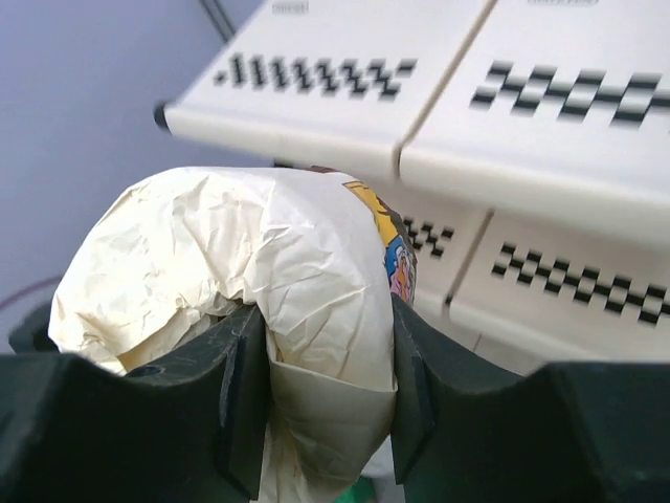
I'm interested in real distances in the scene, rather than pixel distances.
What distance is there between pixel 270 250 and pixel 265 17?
360mm

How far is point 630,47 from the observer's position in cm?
21.7

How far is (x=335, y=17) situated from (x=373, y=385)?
32.9cm

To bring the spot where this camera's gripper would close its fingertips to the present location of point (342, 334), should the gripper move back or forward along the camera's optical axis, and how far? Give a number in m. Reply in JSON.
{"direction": "back", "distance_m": 0.045}

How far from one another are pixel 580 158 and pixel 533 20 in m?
0.12

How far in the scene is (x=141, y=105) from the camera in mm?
716

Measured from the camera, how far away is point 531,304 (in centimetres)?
36.5

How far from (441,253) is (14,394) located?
41.4 centimetres

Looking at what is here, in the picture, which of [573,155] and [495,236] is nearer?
[573,155]

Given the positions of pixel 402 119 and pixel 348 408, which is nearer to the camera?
pixel 348 408

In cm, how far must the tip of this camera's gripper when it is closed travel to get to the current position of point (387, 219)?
3.7

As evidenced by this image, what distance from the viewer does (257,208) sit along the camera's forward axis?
0.381ft

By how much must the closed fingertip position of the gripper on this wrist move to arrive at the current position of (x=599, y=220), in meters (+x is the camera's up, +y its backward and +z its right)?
(0.032, -0.040, 0.125)

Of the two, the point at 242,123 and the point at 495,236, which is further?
the point at 495,236

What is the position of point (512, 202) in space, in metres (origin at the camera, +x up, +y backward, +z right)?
(0.025, -0.210, 0.090)

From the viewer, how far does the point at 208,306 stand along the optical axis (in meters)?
0.11

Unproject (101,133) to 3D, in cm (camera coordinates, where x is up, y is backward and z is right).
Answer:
(19.2, -66.5, -38.6)

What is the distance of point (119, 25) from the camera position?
0.66 meters

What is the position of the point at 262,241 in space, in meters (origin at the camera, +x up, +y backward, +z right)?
(0.002, -0.105, -0.019)

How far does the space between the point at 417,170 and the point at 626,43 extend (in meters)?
0.13

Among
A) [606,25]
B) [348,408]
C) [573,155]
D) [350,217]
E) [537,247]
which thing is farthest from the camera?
[537,247]

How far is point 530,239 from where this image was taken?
0.40 meters

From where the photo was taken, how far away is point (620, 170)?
0.18 m

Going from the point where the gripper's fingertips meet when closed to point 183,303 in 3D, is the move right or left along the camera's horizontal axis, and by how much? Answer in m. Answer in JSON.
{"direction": "left", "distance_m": 0.040}

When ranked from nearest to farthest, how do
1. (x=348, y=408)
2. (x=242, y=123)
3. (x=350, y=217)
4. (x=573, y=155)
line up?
1. (x=348, y=408)
2. (x=350, y=217)
3. (x=573, y=155)
4. (x=242, y=123)

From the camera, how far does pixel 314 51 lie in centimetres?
32.6

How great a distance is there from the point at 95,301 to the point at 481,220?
0.38m
